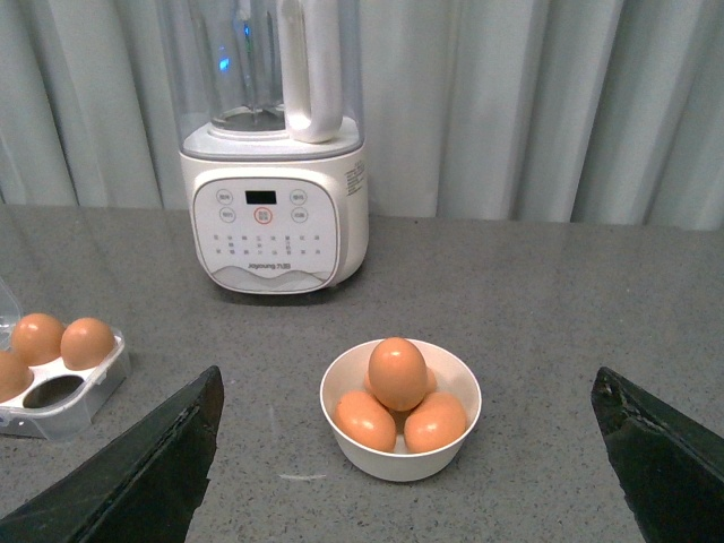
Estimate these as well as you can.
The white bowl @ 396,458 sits nine inches from the gripper's fingertips.
